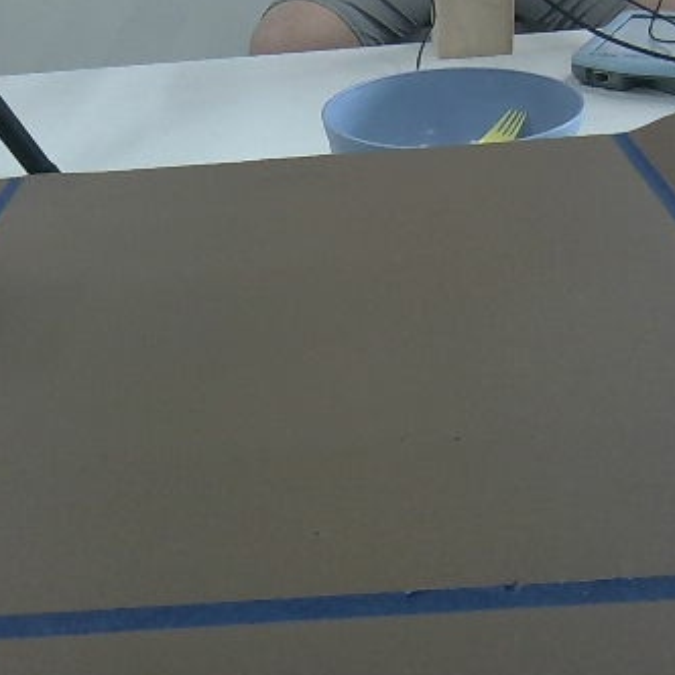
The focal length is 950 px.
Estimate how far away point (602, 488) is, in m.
0.332
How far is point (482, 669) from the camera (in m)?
0.272
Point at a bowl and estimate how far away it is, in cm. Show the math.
Position in the image: (432, 106)
Endpoints: (322, 116), (579, 96)
Size in pixels = √((579 - 322)² + (116 - 96)²) = 258 px
Real size ≈ 19.6 cm
Distance from the camera = focal length · real size / size in pixels = 950 · 19.6 / 258 = 72.2 cm
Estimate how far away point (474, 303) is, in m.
0.449
